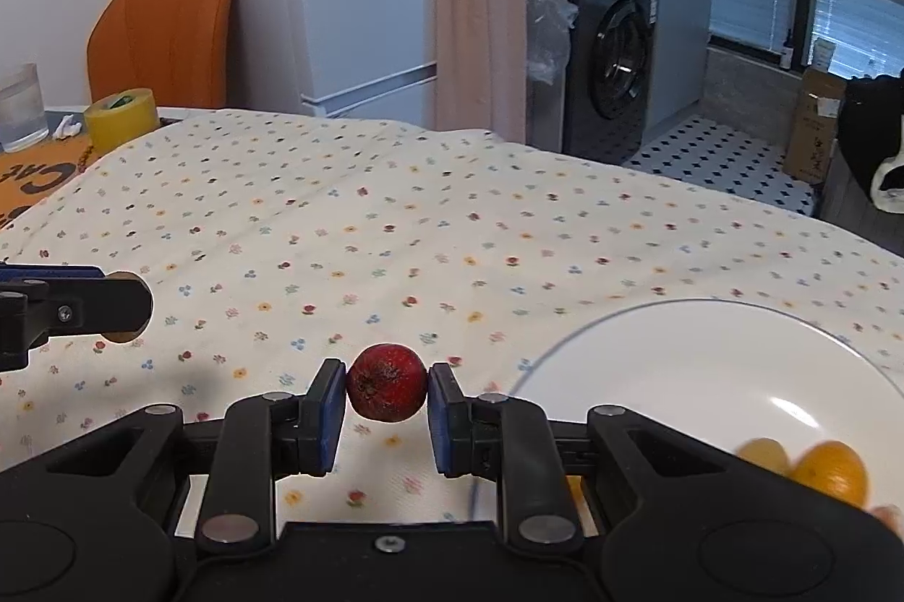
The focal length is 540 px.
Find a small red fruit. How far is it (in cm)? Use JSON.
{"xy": [388, 375], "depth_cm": 13.6}
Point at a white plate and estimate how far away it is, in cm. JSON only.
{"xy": [722, 372], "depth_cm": 20.2}
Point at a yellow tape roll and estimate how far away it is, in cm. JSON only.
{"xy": [119, 118], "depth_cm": 48.2}
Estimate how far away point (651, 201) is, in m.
0.363
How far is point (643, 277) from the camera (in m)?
0.293
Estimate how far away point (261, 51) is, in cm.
103.6
